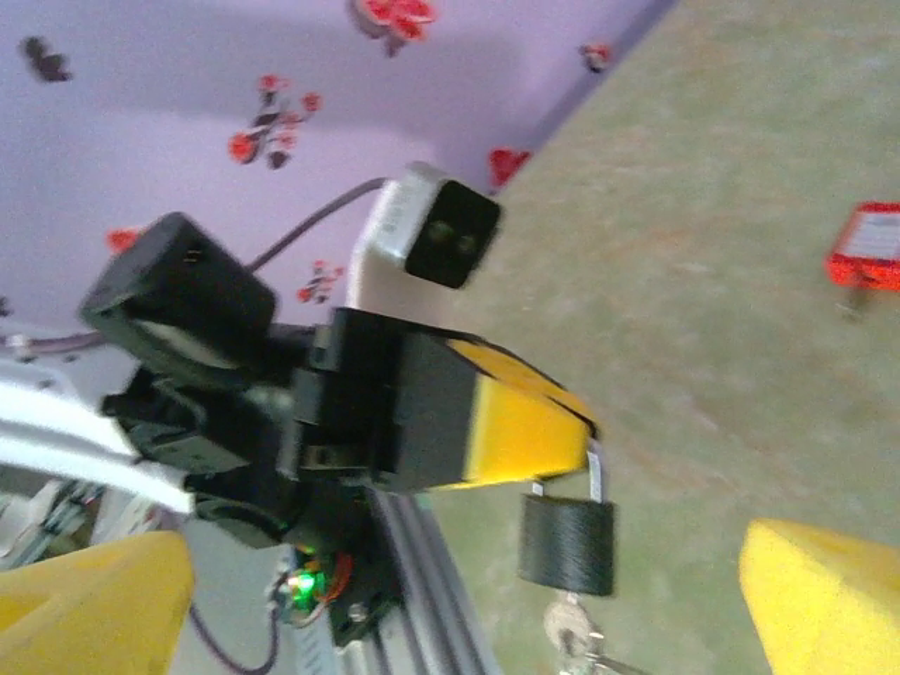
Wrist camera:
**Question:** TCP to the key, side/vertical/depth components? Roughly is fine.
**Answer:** right by 35 millimeters / down by 84 millimeters / forward by 50 millimeters

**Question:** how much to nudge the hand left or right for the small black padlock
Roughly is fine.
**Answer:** right by 34 millimeters

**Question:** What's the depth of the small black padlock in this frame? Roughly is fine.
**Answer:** 173 millimeters

